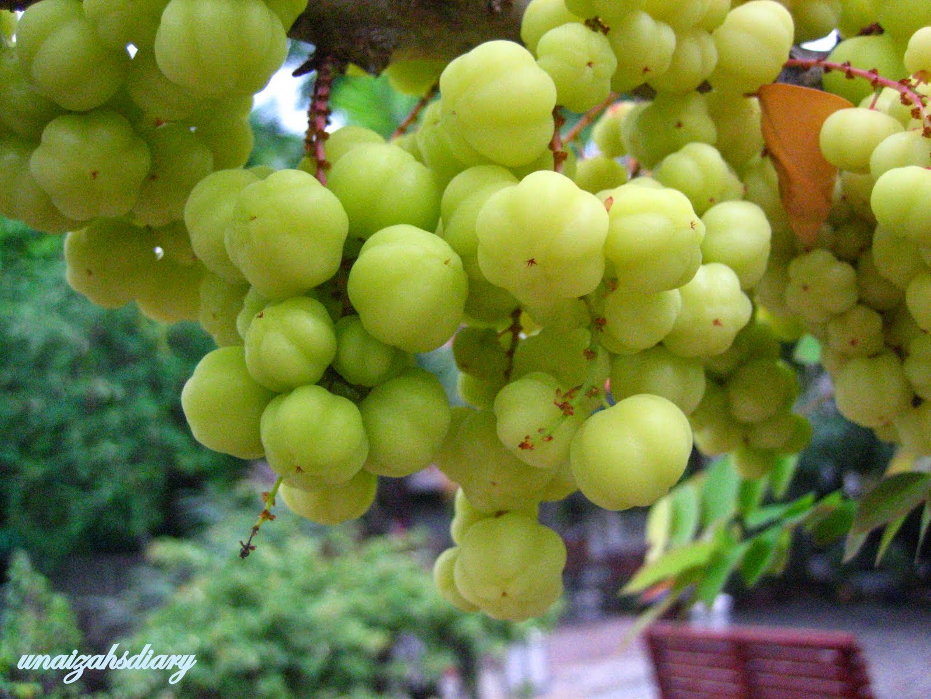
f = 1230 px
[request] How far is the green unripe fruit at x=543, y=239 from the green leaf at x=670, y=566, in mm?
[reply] 221
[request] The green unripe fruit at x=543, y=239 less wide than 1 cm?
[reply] No.
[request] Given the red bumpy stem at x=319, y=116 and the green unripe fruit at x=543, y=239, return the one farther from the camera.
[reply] red bumpy stem
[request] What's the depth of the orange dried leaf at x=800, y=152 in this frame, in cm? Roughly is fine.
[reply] 24
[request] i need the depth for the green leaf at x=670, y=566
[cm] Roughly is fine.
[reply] 39
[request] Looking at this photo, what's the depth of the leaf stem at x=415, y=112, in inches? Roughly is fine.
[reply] 10
